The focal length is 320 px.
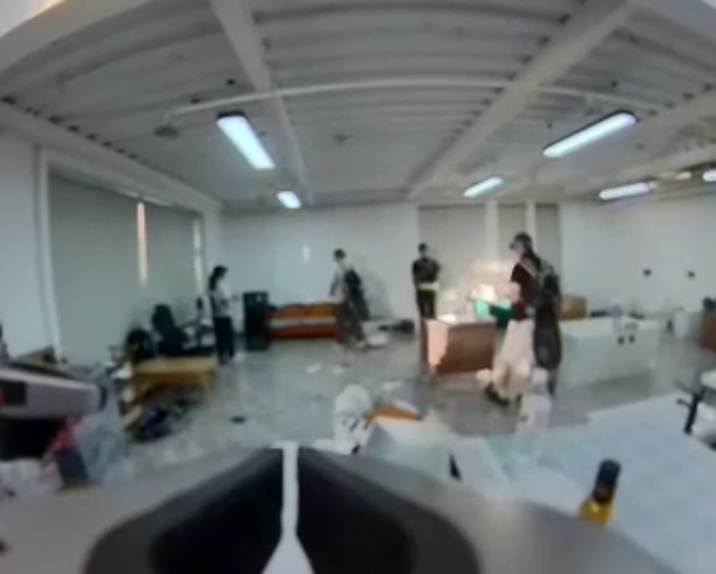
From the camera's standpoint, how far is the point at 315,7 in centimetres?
142.5

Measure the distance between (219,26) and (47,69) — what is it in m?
1.185

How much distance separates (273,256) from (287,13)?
4061 millimetres

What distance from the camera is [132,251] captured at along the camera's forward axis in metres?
3.413

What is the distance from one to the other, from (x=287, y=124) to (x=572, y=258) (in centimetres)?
542.7

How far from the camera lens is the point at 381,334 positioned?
5.573m

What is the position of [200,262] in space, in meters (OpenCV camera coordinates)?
(-2.729, -0.444, 5.125)

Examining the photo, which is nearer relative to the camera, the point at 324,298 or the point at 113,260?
the point at 113,260

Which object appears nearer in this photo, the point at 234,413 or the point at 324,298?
the point at 234,413

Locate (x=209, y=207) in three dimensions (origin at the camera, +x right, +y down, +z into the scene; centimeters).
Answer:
(-251.6, -140.3, 500.8)

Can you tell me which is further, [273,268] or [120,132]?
[273,268]

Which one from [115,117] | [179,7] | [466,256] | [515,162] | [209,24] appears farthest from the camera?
[466,256]

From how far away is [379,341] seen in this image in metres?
5.502

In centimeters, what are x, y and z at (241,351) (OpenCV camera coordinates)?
(-197.7, 112.5, 515.1)

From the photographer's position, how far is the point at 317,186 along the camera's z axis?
518.6 centimetres

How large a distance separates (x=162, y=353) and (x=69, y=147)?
2.686 metres

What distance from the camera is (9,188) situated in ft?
4.940

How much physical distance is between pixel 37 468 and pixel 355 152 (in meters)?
4.411

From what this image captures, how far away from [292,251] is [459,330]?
2.956m

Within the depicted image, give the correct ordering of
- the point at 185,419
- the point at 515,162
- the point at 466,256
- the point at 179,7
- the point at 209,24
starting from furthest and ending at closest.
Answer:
the point at 466,256, the point at 515,162, the point at 185,419, the point at 209,24, the point at 179,7

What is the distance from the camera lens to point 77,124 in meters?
1.941

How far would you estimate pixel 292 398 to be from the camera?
3421 mm

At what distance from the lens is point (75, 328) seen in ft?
7.686
